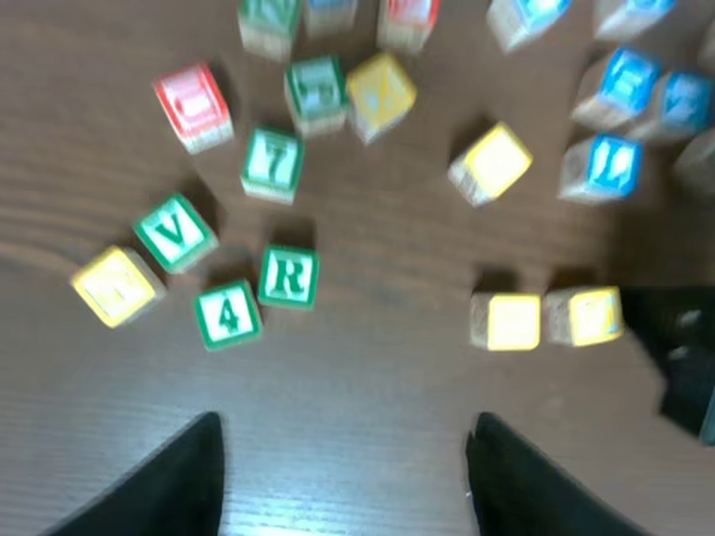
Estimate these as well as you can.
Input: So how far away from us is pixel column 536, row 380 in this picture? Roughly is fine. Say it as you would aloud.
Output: thirty-two centimetres
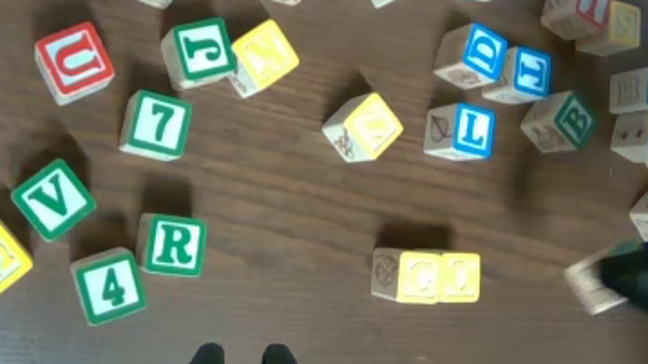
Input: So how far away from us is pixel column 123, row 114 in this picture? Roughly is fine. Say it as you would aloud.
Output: thirty-two centimetres
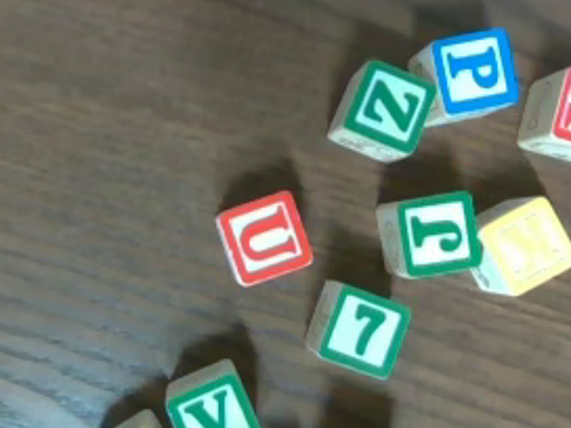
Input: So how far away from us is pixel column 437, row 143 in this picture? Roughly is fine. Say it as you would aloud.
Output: thirty-one centimetres
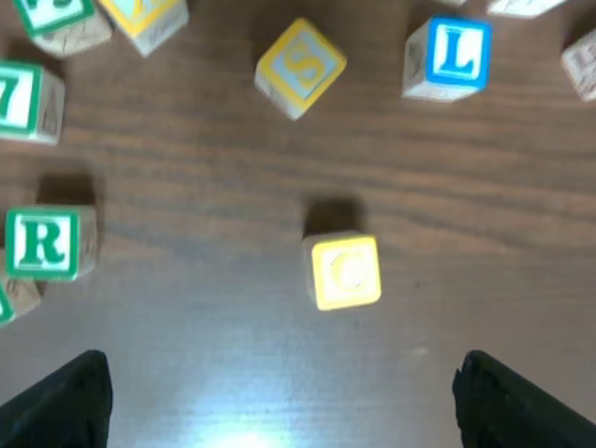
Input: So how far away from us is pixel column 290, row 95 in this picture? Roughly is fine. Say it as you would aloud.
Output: twenty-one centimetres
